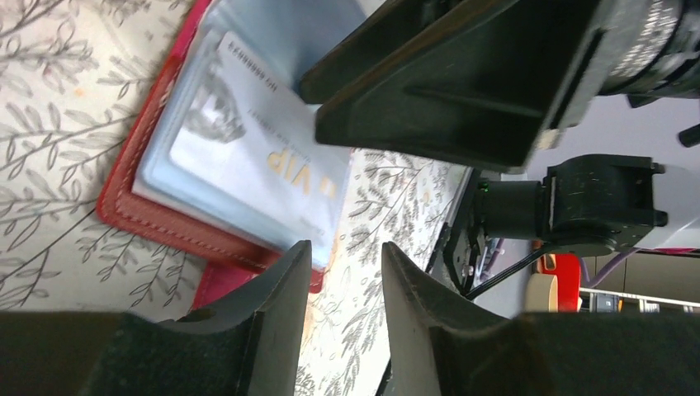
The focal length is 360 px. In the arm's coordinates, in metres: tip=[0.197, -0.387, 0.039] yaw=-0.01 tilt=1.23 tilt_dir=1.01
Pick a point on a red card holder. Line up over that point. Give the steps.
Red card holder: at (127, 210)
Where the gripper would land: (290, 243)
Offset right in the picture ≈ -0.075 m
Offset up in the picture ≈ 0.013 m
Picture right, in the arm's axes = (cos(yaw), sin(yaw)) = (cos(-0.01), sin(-0.01)) = (1.000, -0.010)
Picture up, in the arm's axes = (-sin(yaw), cos(yaw)) = (0.010, 1.000)
Move = offset right × picture right + offset up × picture up = -0.075 × (1.000, -0.010) + 0.013 × (0.010, 1.000) = (-0.075, 0.014) m
Target = tip + move = (0.197, -0.387) + (-0.075, 0.014) = (0.122, -0.373) m
Length of the move = √((-0.075)² + 0.014²) = 0.076 m
Lined up before moving (within 0.02 m)? 0.076 ≥ 0.02, so no
